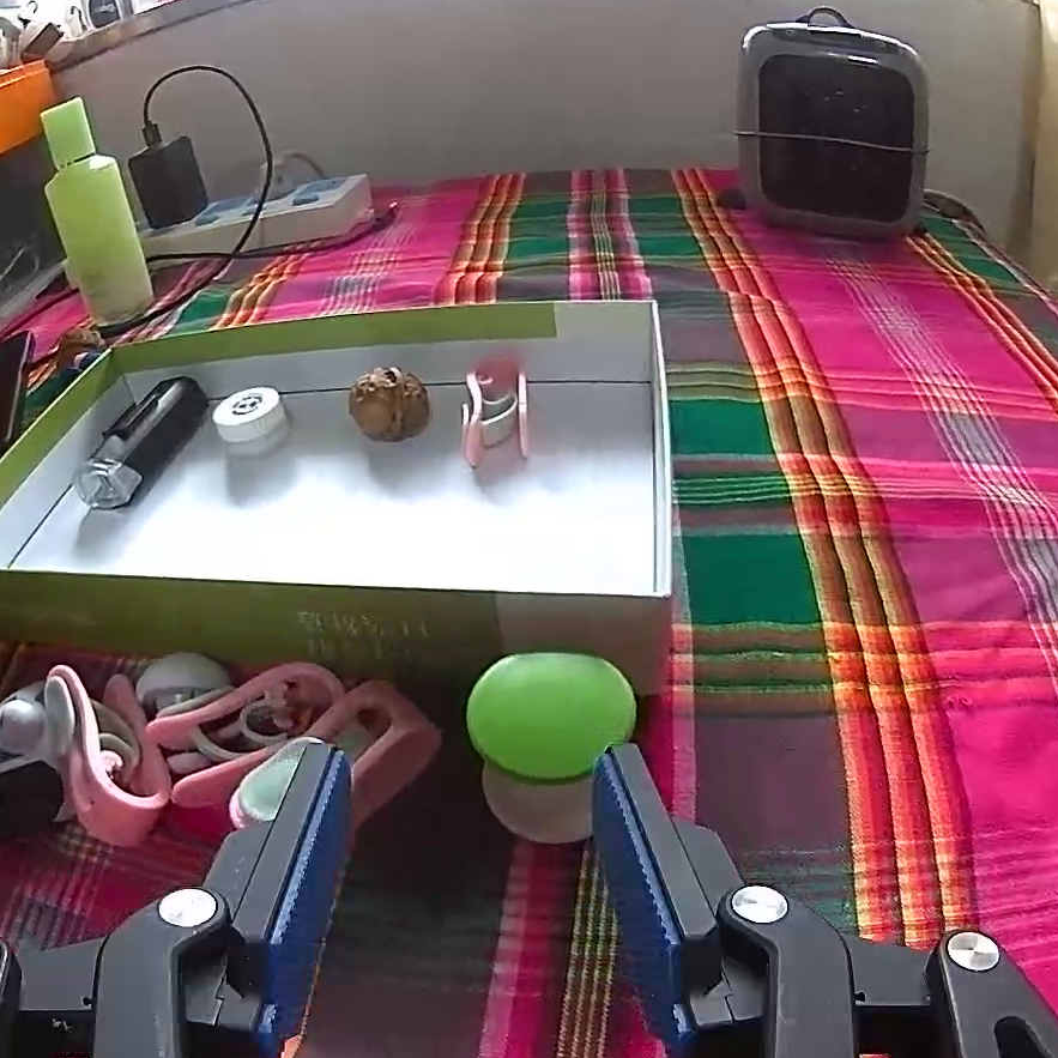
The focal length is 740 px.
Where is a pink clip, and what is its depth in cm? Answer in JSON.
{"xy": [500, 391], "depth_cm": 25.3}
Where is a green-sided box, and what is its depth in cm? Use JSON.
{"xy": [352, 552], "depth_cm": 22.8}
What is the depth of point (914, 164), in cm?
32.0
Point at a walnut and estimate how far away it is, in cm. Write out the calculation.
Location: (386, 401)
Edges: (349, 404), (429, 404)
Span in the image = 429 - 349 = 80 px
Physical span ≈ 2.8 cm
Distance from the camera = focal length · physical span / span in the image = 740 · 2.8 / 80 = 25.9 cm
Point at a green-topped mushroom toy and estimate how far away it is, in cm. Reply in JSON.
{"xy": [545, 715], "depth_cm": 14.3}
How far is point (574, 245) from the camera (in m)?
0.392
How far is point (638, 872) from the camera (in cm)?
8.7
